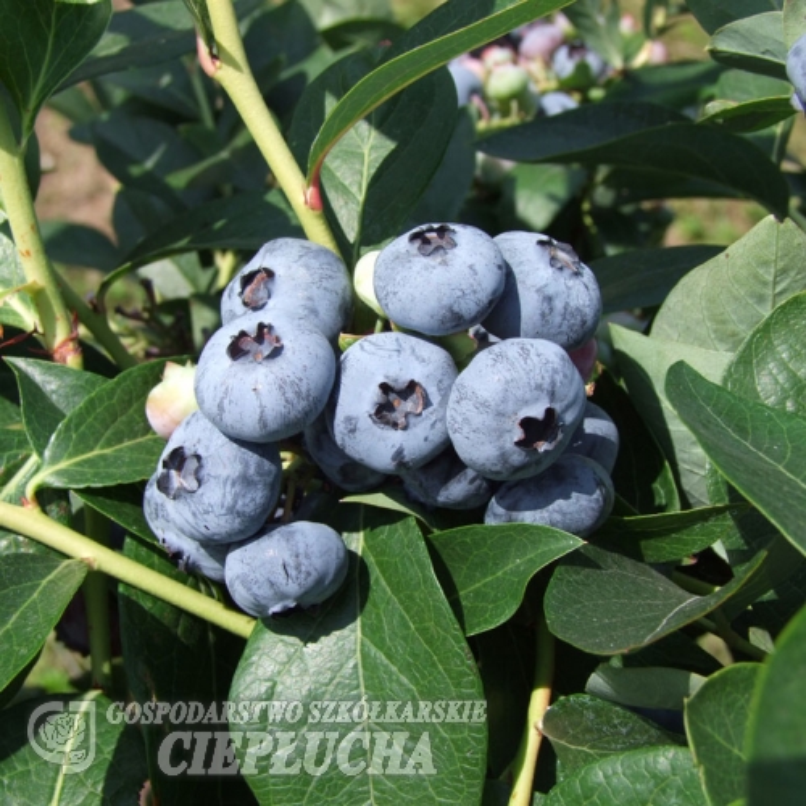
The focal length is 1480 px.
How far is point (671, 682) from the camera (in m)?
0.189
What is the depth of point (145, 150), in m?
0.337
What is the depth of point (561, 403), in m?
0.177
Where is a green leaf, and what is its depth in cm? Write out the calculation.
Location: (647, 147)
Edges: (486, 137), (779, 173)
Size in pixels = sqrt((779 - 486)**2 + (173 - 137)**2) = 295 px
True size ~ 5.2 cm
Distance from the camera = focal length * true size / size in pixels = 1480 * 5.2 / 295 = 26.1 cm
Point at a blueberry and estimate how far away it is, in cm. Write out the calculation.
Location: (515, 408)
Edges: (471, 466), (560, 347)
Size in pixels = sqrt((560 - 471)**2 + (466 - 347)**2) = 149 px
True size ~ 1.8 cm
Distance from the camera = focal length * true size / size in pixels = 1480 * 1.8 / 149 = 17.9 cm
